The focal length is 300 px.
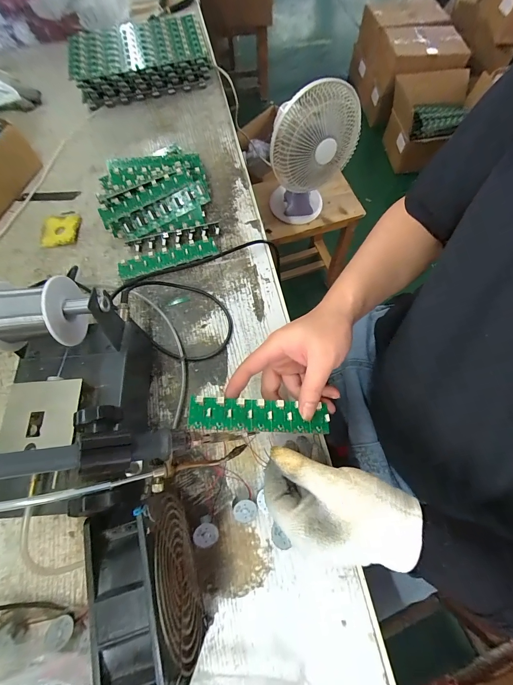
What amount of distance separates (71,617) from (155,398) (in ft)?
0.68

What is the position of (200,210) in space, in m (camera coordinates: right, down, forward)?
(-0.082, -0.195, 0.444)

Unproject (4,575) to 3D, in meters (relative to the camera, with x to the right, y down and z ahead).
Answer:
(-0.248, 0.230, 0.295)

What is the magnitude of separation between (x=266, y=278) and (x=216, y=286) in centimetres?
7.0

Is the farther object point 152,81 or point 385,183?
point 385,183

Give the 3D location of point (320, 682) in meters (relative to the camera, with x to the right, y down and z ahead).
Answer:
(0.055, 0.290, 0.257)

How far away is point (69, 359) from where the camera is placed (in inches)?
12.13

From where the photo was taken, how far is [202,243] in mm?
422

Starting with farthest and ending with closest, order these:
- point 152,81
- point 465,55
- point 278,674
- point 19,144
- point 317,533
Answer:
point 465,55, point 152,81, point 19,144, point 278,674, point 317,533

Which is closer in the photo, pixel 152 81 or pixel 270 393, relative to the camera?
pixel 270 393

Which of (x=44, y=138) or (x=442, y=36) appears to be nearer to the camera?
(x=44, y=138)

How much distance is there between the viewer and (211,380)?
0.37m

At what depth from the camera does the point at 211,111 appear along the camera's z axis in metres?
0.56

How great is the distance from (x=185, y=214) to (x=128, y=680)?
0.47 m

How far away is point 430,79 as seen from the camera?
1195 millimetres

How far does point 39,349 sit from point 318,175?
0.66m

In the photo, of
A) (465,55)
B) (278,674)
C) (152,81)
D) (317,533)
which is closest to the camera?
(317,533)

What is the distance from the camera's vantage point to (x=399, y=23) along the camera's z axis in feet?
4.29

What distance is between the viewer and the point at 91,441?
0.20 metres

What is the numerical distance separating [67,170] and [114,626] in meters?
0.61

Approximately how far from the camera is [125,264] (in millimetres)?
414

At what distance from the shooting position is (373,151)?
1.28 metres

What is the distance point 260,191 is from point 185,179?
0.53 meters
